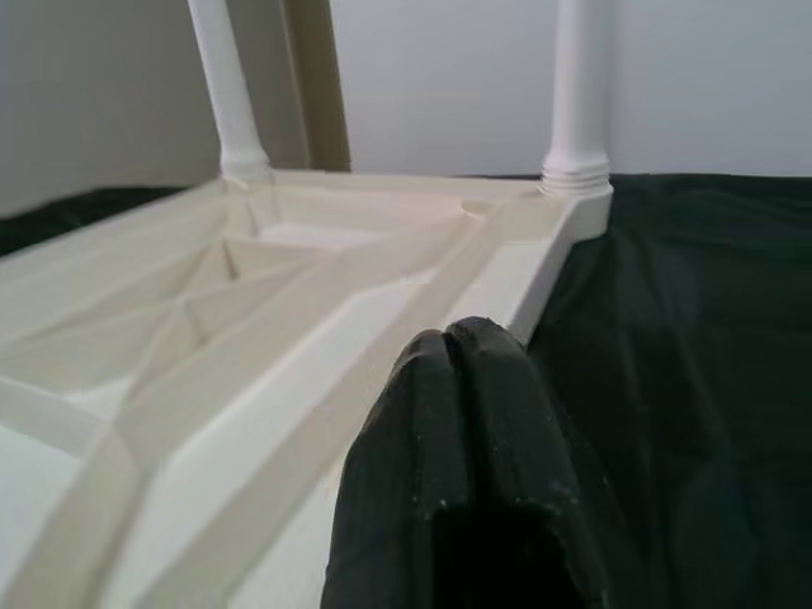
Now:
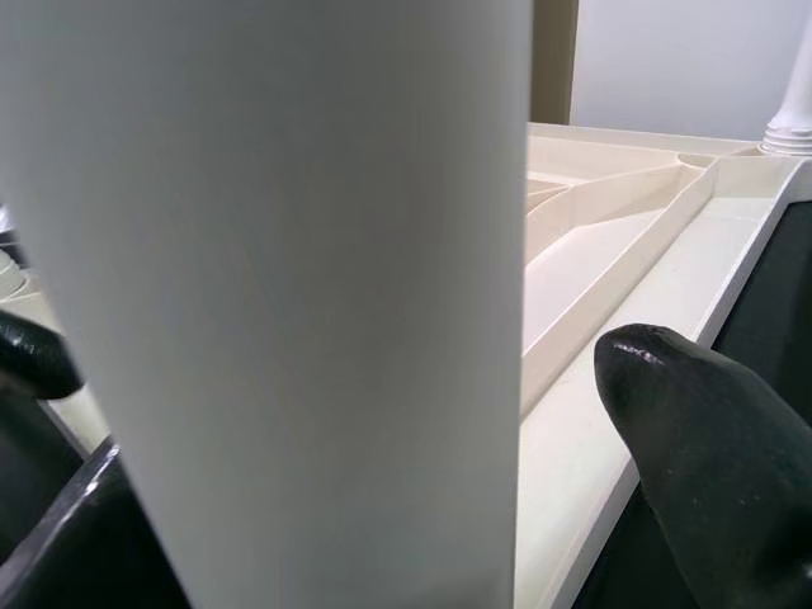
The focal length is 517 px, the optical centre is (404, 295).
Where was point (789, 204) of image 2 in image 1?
[573, 245]
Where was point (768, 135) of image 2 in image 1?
[544, 175]
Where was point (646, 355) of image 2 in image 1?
on the gripper
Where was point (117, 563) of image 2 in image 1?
out of view
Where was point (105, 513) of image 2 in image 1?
out of view
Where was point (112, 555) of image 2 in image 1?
out of view
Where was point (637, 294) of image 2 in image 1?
hidden
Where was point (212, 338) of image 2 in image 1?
out of view
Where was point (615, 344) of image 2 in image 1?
on the gripper
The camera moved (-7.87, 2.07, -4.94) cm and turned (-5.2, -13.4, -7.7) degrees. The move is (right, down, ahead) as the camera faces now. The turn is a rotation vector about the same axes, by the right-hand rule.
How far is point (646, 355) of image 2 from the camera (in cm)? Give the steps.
Same point in image 1: it moves with the camera, so can't triangulate
Estimated depth: about 8.1 cm
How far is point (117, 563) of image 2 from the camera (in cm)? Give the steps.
Same point in image 1: out of view, so can't triangulate
Estimated depth: about 6.0 cm
